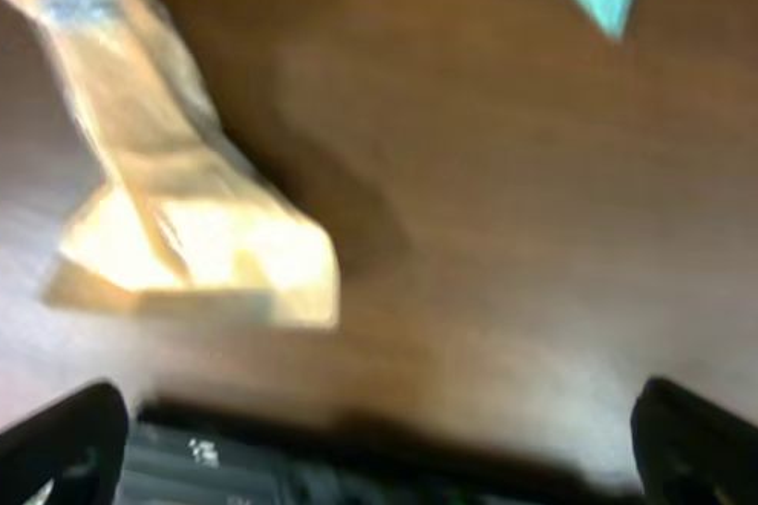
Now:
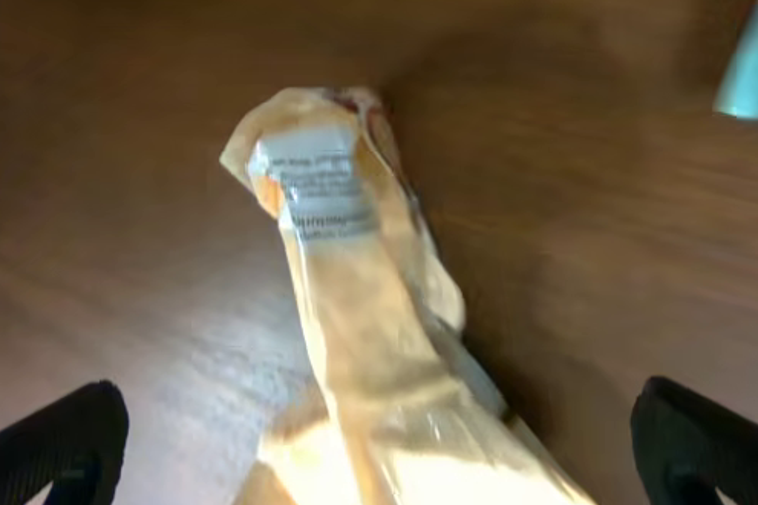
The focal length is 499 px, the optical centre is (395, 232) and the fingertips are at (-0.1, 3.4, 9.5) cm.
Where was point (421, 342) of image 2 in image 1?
[179, 119]
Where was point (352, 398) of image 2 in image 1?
[125, 155]
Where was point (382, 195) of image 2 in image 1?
out of view
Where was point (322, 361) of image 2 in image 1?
[95, 131]
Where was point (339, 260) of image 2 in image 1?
[94, 38]
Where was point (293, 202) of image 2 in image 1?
out of view
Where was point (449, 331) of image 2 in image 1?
[203, 115]
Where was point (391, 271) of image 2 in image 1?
[144, 55]
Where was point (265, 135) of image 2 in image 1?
out of view
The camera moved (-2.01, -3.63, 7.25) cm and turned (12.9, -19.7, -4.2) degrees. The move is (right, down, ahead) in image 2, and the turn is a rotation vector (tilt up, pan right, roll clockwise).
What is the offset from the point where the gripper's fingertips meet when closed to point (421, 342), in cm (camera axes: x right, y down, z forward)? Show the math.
Same point in image 1: (179, 119)
Lens distortion: small
Corrected for the turn = (179, 119) rotated by (-12.9, 19.7, 4.2) degrees = (370, 230)
Disparity in y = 230 - 342 = -112 px
Pixels from centre = 230 - 232 = -2 px
Depth = (focal length · move down - pixels from centre · move ahead) / disparity = (499 · (-3.63) - (-2) · 7.25) / (-112) = (-1811.37 - (-14.5)) / (-112) = -1796.87 / (-112) = 16.0 cm
Right of the camera = (x - centre x) · depth / focal length = (421 - 395) · 16.0 / 499 = 0.8 cm
Down from the camera = (y - centre y) · depth / focal length = (342 - 232) · 16.0 / 499 = 3.5 cm
Offset = (right, down, depth) - fingertips = (0.8, 3.5, 16.0) - (-0.1, 3.4, 9.5) = (0.9, 0.1, 6.5) cm
Would closing now pinch that exact spot? no
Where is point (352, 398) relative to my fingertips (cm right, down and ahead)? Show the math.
Same point in image 1: (125, 155)
Lens distortion: small
Corrected for the turn = (125, 155) rotated by (-12.9, 19.7, 4.2) degrees = (322, 260)
Disparity in y = 260 - 398 = -138 px
Pixels from centre = 260 - 232 = 28 px
Depth = (focal length · move down - pixels from centre · move ahead) / disparity = (499 · (-3.63) - 28 · 7.25) / (-138) = (-1811.37 - 203) / (-138) = -2014.37 / (-138) = 14.6 cm
Right of the camera = (x - centre x) · depth / focal length = (352 - 395) · 14.6 / 499 = -1.3 cm
Down from the camera = (y - centre y) · depth / focal length = (398 - 232) · 14.6 / 499 = 4.9 cm
Offset = (right, down, depth) - fingertips = (-1.3, 4.9, 14.6) - (-0.1, 3.4, 9.5) = (-1.2, 1.5, 5.1) cm
Would closing now pinch that exact spot? no
